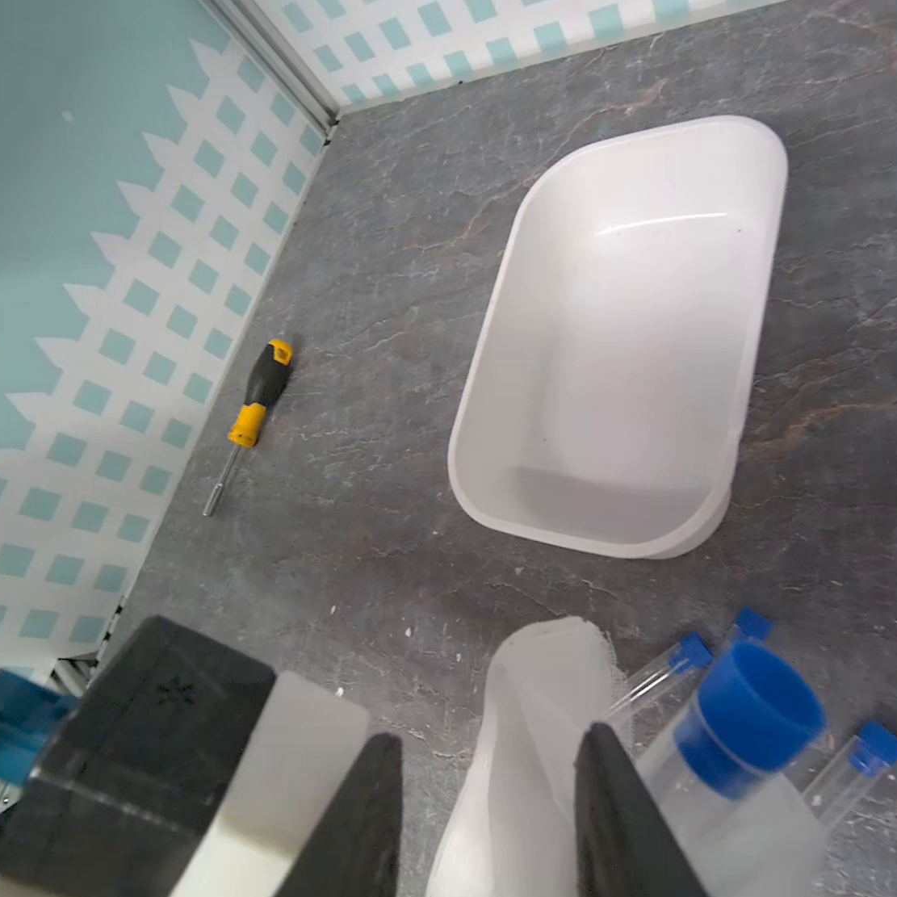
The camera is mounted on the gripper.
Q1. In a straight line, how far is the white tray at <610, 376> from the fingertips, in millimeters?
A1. 307

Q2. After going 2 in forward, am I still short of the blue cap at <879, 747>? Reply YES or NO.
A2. YES

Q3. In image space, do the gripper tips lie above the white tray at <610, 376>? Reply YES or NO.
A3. NO

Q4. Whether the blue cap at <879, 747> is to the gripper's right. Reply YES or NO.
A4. YES

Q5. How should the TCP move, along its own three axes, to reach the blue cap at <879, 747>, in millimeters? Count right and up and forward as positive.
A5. [171, -119, 99]

